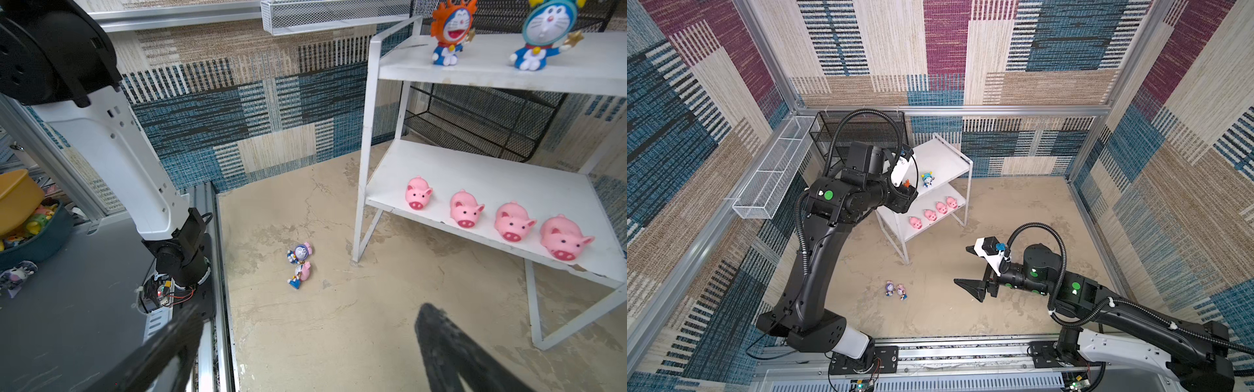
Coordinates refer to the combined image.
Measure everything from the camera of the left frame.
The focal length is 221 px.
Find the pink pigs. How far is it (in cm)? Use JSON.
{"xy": [511, 221], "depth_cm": 25.7}
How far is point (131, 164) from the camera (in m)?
0.263
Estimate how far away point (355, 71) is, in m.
0.686
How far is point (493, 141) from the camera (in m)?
0.574
